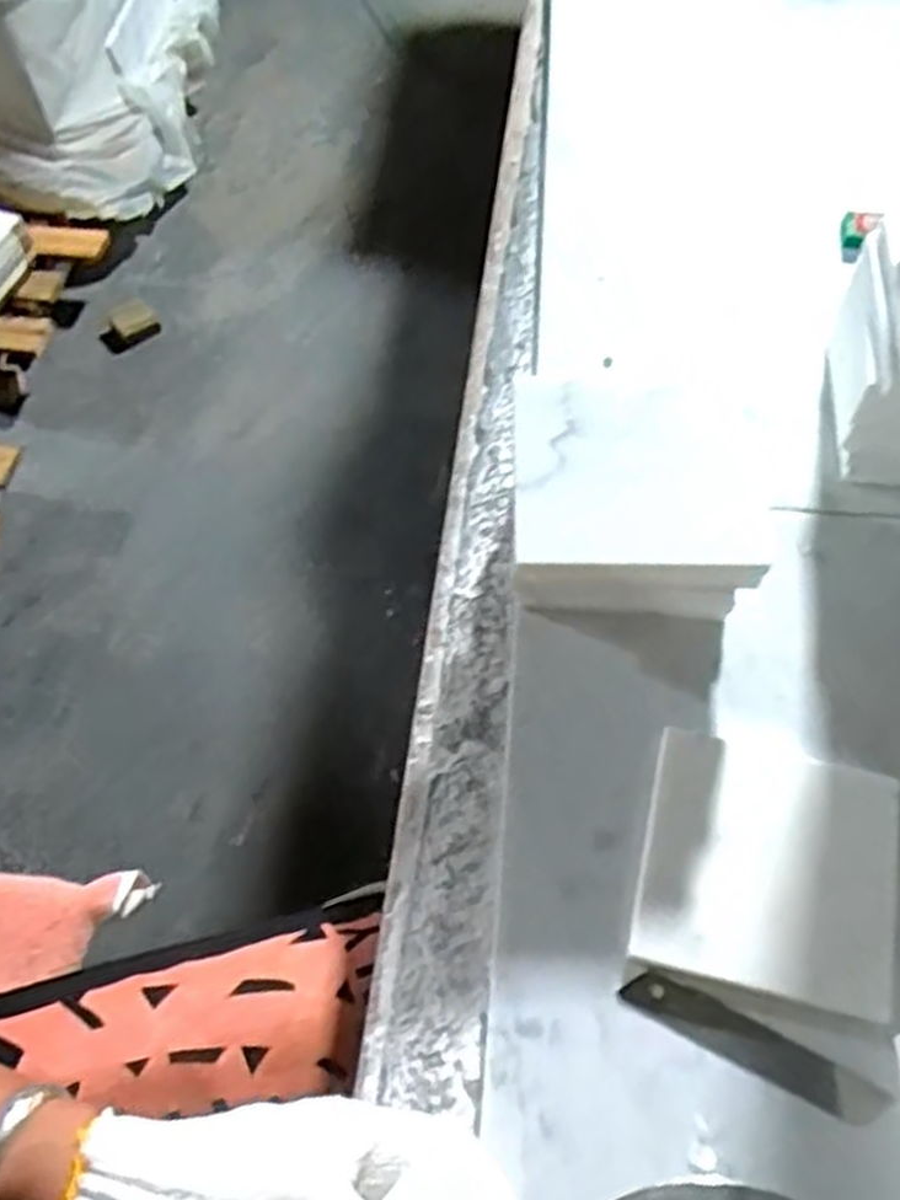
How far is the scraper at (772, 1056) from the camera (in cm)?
38.5
